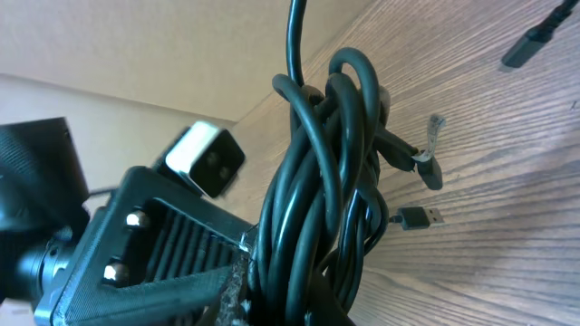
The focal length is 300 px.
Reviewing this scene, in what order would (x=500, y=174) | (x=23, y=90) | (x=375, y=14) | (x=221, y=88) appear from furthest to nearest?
(x=23, y=90)
(x=221, y=88)
(x=375, y=14)
(x=500, y=174)

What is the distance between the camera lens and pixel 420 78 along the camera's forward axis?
33.8 centimetres

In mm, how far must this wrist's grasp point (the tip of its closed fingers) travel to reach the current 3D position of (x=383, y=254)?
295

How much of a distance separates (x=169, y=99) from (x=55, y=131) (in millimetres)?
705

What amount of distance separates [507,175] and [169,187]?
0.264 m

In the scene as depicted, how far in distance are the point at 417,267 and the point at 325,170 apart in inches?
11.43

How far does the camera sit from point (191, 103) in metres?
0.852

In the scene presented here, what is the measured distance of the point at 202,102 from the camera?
839 millimetres

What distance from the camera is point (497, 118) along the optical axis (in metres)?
0.258

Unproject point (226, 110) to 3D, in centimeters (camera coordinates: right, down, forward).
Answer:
(-18.5, -15.4, 88.4)

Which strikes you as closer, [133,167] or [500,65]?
[133,167]

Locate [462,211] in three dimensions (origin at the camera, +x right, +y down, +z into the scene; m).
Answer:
(0.165, 0.047, 0.275)

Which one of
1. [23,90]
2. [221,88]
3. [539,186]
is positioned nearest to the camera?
[539,186]

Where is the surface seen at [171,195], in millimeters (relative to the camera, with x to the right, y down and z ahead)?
(-50, 14, 126)

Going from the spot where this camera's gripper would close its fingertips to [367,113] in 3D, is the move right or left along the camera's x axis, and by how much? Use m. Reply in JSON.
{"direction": "right", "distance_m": 0.025}

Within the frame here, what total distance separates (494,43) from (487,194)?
0.139 meters

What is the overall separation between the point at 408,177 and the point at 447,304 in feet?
0.434

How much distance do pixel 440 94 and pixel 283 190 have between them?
29.5cm

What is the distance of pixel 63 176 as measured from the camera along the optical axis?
0.569 ft

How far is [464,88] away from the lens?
288mm

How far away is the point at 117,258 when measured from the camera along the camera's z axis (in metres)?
0.112

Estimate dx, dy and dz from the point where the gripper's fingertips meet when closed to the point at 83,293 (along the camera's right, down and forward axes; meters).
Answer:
(-0.069, 0.010, 0.005)

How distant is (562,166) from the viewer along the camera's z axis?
0.214m

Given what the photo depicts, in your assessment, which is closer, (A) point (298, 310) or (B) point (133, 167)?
(A) point (298, 310)

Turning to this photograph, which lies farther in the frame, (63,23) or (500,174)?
(63,23)

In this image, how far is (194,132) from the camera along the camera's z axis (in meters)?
0.199

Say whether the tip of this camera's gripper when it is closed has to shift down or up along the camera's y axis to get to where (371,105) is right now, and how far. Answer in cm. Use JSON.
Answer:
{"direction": "up", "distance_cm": 5.2}
